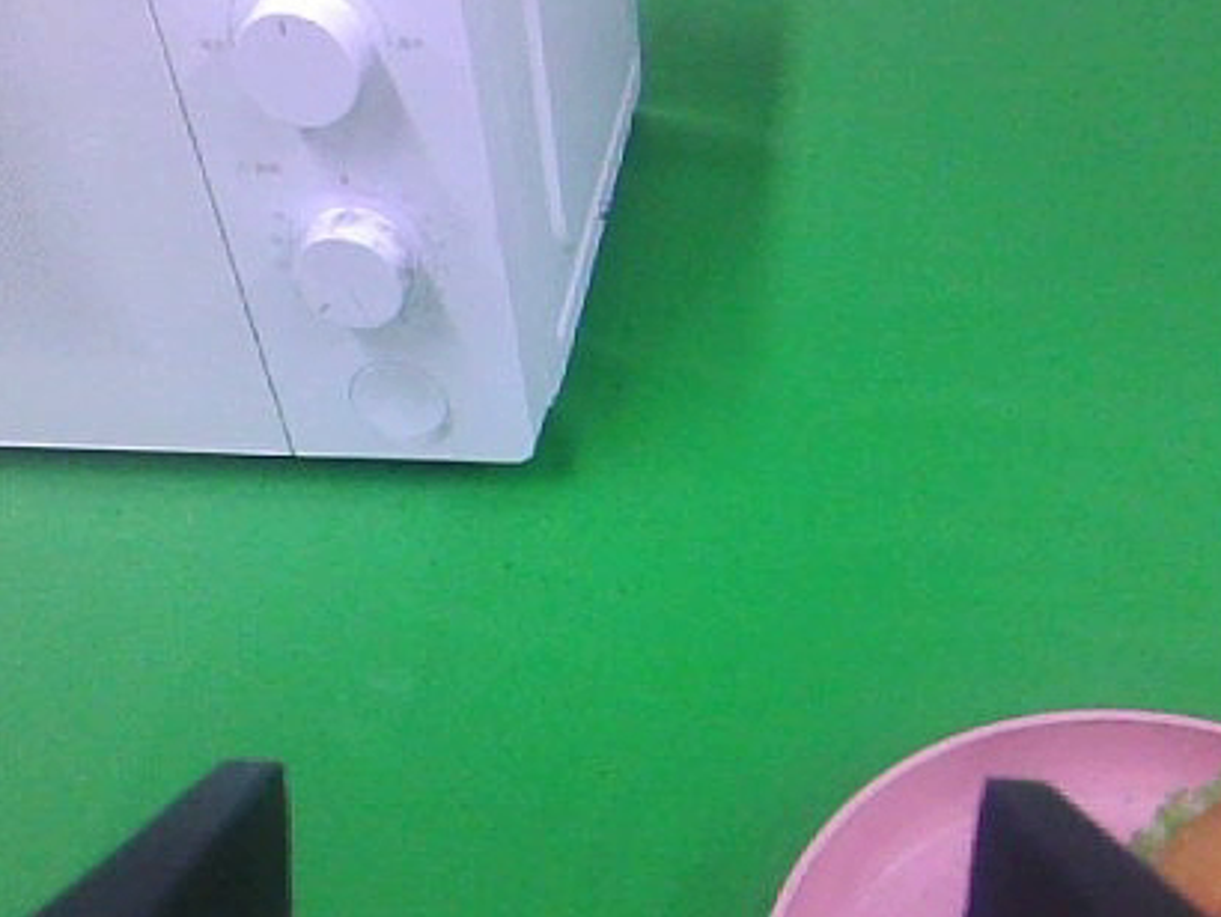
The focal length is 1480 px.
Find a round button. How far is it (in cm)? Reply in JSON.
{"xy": [299, 37], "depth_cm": 41.2}
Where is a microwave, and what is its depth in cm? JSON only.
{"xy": [108, 138], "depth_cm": 45.7}
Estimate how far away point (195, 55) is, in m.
0.43
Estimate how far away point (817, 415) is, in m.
0.56
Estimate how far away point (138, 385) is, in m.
0.53
